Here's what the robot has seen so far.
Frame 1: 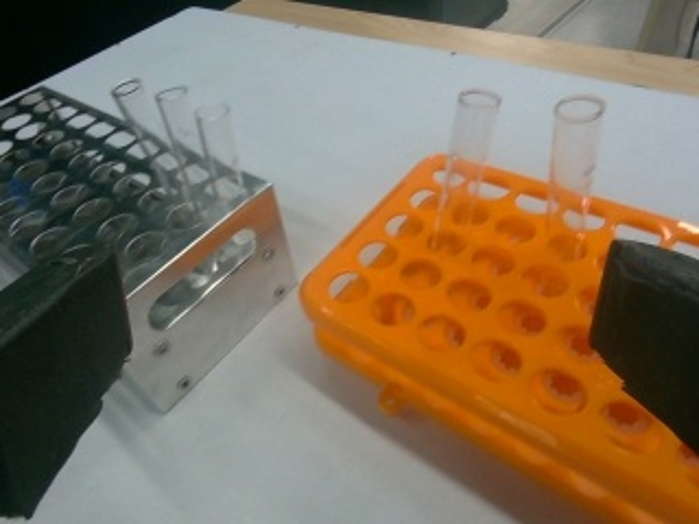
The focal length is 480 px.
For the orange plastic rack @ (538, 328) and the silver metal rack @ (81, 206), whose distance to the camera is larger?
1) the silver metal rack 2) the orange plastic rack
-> 1
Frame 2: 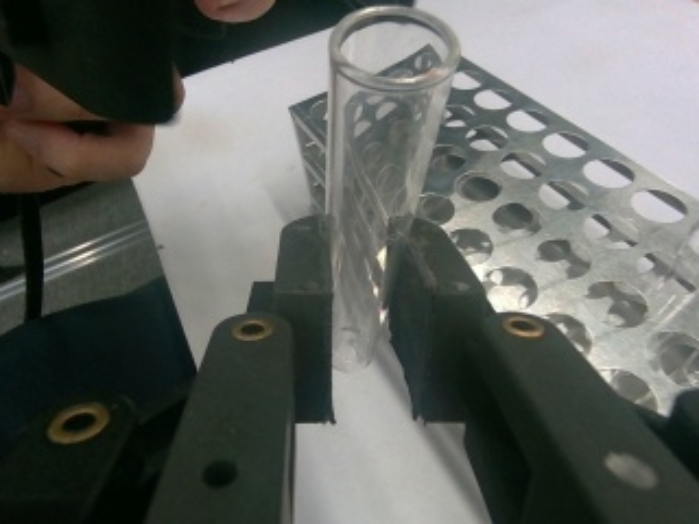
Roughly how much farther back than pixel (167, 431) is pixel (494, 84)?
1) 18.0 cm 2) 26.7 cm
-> 1
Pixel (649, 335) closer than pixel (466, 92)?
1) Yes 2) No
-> 1
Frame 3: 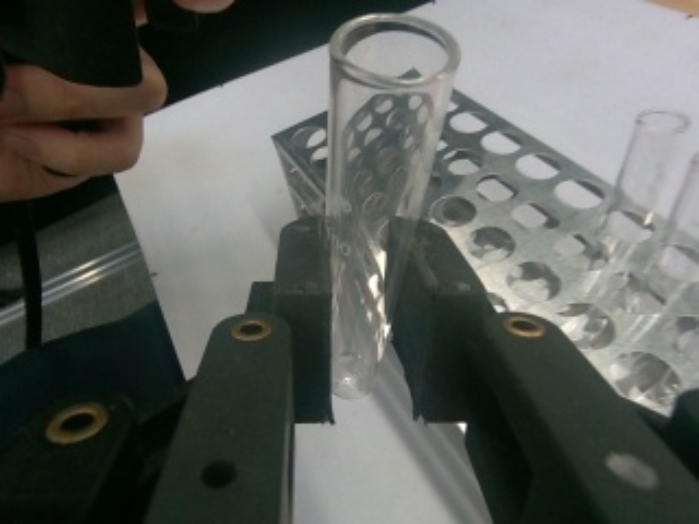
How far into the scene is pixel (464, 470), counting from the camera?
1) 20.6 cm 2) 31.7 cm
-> 1
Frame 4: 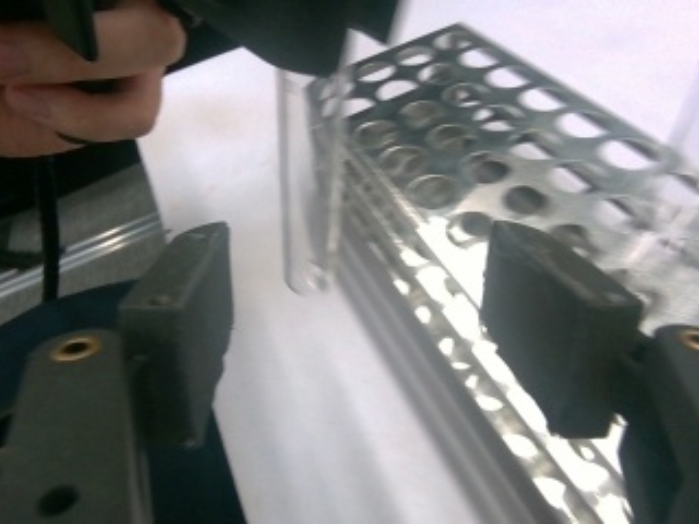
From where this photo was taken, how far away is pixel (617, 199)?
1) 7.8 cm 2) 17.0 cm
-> 2
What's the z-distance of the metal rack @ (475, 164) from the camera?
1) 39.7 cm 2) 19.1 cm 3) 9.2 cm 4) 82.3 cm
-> 2
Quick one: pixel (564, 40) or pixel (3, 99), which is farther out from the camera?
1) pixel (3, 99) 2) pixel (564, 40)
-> 2
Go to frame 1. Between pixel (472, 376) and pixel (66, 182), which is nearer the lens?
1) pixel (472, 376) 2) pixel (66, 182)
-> 1
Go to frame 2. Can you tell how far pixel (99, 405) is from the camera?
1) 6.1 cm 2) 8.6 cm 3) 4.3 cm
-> 1
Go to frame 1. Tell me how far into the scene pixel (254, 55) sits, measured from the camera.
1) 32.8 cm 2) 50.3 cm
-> 2
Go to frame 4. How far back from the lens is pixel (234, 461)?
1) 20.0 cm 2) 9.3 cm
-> 1
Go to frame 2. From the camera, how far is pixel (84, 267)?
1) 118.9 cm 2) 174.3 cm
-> 1
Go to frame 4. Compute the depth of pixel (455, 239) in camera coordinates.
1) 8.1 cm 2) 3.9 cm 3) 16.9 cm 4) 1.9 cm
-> 3
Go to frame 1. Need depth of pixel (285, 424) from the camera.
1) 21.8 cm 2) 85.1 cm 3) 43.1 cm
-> 1
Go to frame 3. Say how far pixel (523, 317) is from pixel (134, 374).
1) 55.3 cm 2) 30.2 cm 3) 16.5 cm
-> 2
